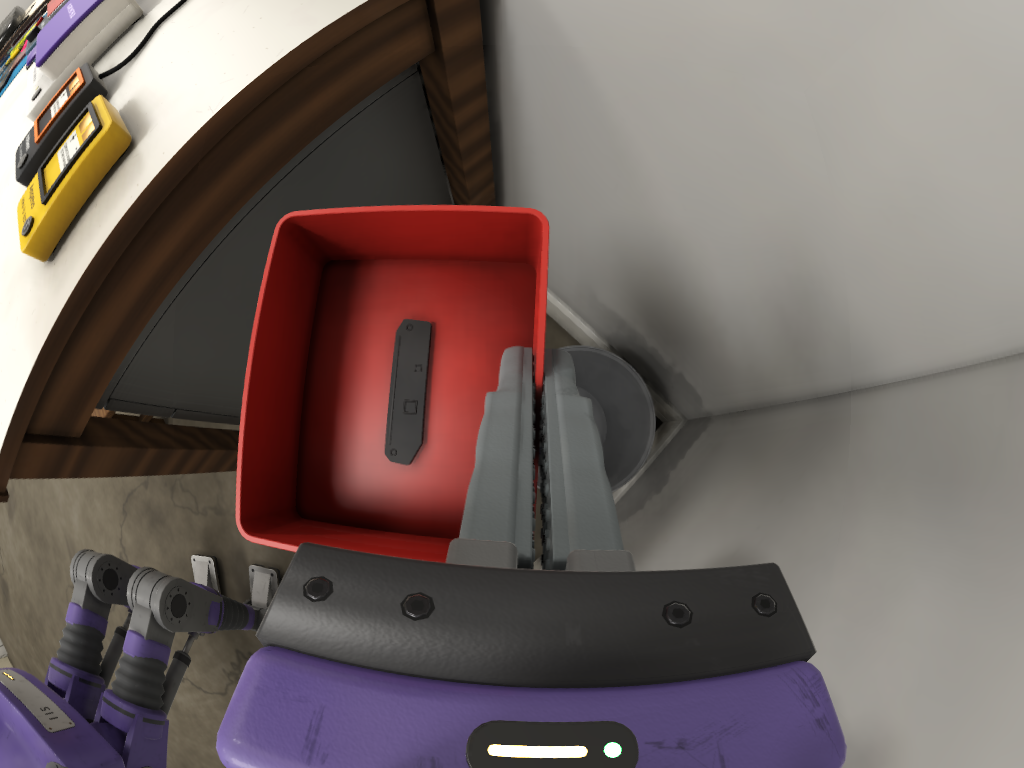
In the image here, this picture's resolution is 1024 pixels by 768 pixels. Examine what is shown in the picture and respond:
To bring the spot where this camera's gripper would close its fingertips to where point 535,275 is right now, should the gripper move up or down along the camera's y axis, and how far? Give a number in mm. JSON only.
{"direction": "up", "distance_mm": 43}

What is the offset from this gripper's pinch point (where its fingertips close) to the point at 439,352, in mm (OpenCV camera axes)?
(-41, -7, 20)

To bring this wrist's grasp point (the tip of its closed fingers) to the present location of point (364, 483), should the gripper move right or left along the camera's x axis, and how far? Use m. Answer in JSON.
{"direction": "left", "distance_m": 0.074}

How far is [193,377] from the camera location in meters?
0.450

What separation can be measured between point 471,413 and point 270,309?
0.095 m

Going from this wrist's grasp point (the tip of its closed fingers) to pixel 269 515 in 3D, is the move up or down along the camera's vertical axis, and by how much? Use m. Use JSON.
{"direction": "down", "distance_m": 0.061}

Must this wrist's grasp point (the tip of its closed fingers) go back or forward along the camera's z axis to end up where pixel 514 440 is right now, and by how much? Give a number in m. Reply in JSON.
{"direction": "back", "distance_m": 0.060}

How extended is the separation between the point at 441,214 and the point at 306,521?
0.143 m

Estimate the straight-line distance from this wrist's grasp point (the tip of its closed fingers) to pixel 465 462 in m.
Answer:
0.051

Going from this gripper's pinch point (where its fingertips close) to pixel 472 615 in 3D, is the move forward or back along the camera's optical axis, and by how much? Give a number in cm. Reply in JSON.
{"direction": "back", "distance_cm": 11.5}

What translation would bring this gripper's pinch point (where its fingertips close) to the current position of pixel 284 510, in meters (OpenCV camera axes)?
(-0.110, 0.062, -0.001)

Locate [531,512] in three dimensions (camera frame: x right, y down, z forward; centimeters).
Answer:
(0.4, 2.7, 8.7)

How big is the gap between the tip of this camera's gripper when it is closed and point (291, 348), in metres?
0.106

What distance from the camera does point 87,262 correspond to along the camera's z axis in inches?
7.13

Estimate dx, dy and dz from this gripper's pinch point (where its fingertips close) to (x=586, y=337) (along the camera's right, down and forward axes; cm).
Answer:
(14.4, -8.9, 71.0)

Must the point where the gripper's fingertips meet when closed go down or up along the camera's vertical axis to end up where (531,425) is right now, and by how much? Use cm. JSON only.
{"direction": "down", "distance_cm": 1.8}

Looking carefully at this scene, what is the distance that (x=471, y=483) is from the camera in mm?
93

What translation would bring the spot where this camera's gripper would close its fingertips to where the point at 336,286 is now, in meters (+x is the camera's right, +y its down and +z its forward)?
(-0.094, -0.040, 0.025)

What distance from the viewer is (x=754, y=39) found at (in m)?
0.175

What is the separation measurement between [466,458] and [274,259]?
11.5 cm
